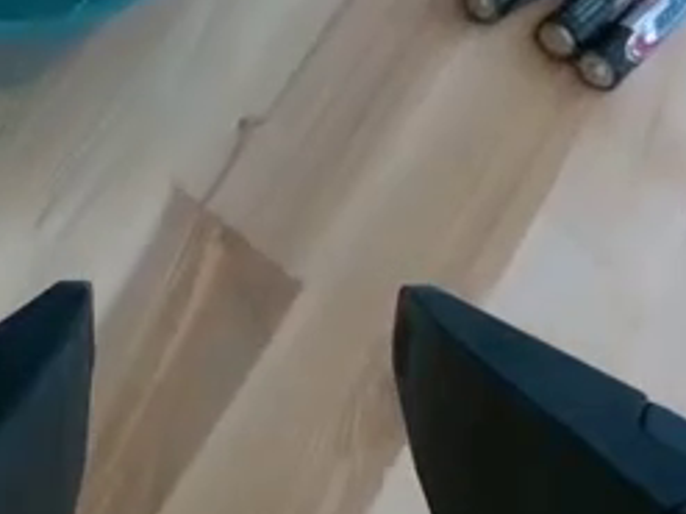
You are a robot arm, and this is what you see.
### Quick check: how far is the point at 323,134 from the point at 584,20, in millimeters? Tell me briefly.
The distance is about 83 mm.

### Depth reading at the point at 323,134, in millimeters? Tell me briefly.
Estimated at 232 mm.

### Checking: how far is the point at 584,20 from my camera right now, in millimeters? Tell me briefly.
Approximately 259 mm.

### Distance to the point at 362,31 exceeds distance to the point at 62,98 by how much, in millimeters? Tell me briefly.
That's about 39 mm.

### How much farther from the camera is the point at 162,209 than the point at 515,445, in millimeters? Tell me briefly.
Around 128 mm deeper.

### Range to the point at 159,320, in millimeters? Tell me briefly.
About 207 mm from the camera.

